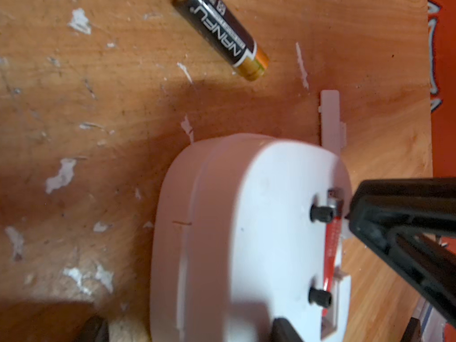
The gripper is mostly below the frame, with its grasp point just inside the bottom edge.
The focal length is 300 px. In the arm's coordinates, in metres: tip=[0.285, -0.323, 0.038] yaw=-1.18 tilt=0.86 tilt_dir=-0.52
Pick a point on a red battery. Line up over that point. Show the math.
Red battery: pixel (332, 247)
Going straight down, the gripper lands at: (192, 333)
Offset right in the image ≈ 0.058 m
Offset up in the image ≈ 0.019 m
Image right, in the arm's axes = (cos(yaw), sin(yaw)) = (cos(-1.18), sin(-1.18)) = (0.381, -0.925)
Image up, in the arm's axes = (-sin(yaw), cos(yaw)) = (0.925, 0.381)
Move = offset right × image right + offset up × image up = 0.058 × (0.381, -0.925) + 0.019 × (0.925, 0.381) = (0.040, -0.046) m
New position = tip + move = (0.285, -0.323) + (0.040, -0.046) = (0.325, -0.369) m
Length of the move = √(0.040² + (-0.046)²) = 0.061 m
Lined up to begin with (within 0.02 m)? 0.061 ≥ 0.02, so no
